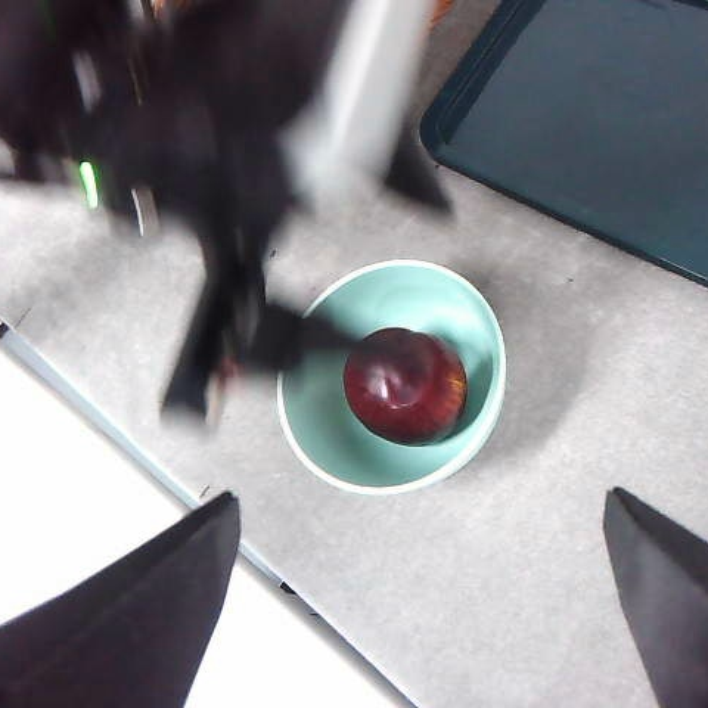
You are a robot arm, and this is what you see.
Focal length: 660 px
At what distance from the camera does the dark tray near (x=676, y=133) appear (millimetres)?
370
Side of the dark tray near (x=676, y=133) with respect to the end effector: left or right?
right
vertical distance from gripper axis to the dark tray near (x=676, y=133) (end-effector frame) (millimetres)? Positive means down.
-51
